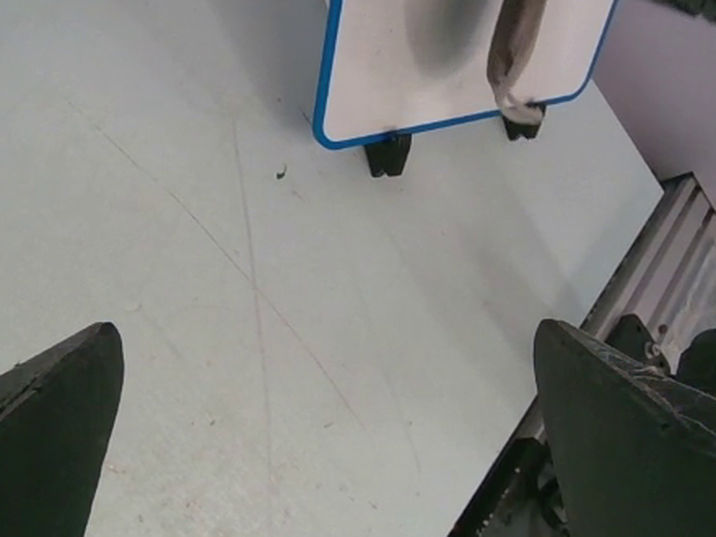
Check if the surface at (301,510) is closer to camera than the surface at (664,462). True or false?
false

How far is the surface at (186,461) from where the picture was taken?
approximately 37.5 cm

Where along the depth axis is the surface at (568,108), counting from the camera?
approximately 64.8 cm

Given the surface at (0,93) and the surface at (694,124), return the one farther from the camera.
the surface at (694,124)

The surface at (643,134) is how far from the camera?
approximately 75.0 cm

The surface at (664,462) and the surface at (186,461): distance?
approximately 32.2 cm

